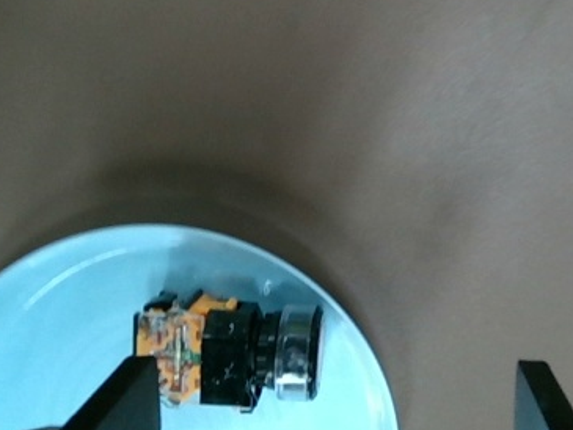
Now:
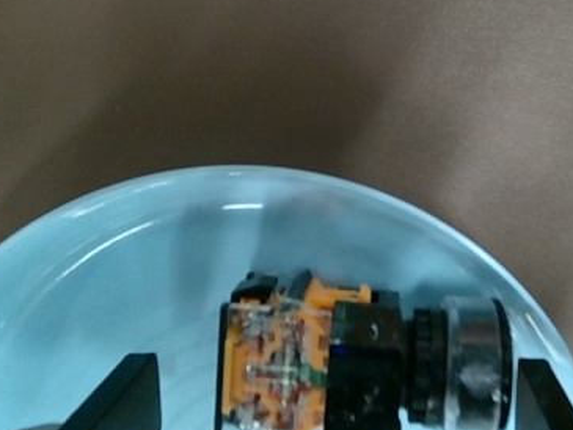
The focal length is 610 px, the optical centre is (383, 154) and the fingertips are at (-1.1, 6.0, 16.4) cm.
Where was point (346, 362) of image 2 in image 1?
[212, 348]
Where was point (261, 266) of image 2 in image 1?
[169, 286]
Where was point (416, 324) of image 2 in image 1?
[262, 322]
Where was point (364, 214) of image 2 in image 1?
[240, 252]
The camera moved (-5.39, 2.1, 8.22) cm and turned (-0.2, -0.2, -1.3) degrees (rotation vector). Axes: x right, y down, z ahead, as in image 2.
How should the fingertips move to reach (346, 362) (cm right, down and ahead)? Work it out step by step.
Match in image 1: (212, 348)
Lens distortion: small
Corrected for the turn = (212, 348) rotated by (0.2, 0.2, 1.3) degrees = (210, 342)
Disparity in x = 210 - 346 = -136 px
Pixels from centre = 210 - 383 = -173 px
Depth = (focal length * move right - pixels from centre * move ahead) / disparity = (610 * (-5.39) - (-173) * 8.22) / (-136) = (-3287.9 - (-1422.06)) / (-136) = -1865.84 / (-136) = 13.7 cm
Right of the camera = (x - centre x) * depth / focal length = (346 - 383) * 13.7 / 610 = -0.8 cm
Down from the camera = (y - centre y) * depth / focal length = (362 - 154) * 13.7 / 610 = 4.7 cm
Offset = (right, down, depth) - fingertips = (-0.8, 4.7, 13.7) - (-1.1, 6.0, 16.4) = (0.3, -1.3, -2.7) cm
Is that point where the fingertips would close? maybe
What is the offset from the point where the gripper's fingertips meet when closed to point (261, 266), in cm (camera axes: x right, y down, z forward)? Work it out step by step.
Match in image 1: (169, 286)
Lens distortion: small
Corrected for the turn = (169, 286) rotated by (0.2, 0.2, 1.3) degrees = (169, 279)
Disparity in x = 169 - 261 = -92 px
Pixels from centre = 169 - 383 = -214 px
Depth = (focal length * move right - pixels from centre * move ahead) / disparity = (610 * (-5.39) - (-214) * 8.22) / (-92) = (-3287.9 - (-1759.08)) / (-92) = -1528.82 / (-92) = 16.6 cm
Right of the camera = (x - centre x) * depth / focal length = (261 - 383) * 16.6 / 610 = -3.3 cm
Down from the camera = (y - centre y) * depth / focal length = (266 - 154) * 16.6 / 610 = 3.0 cm
Offset = (right, down, depth) - fingertips = (-3.3, 3.0, 16.6) - (-1.1, 6.0, 16.4) = (-2.2, -3.0, 0.2) cm
Is that point where the fingertips would close? no
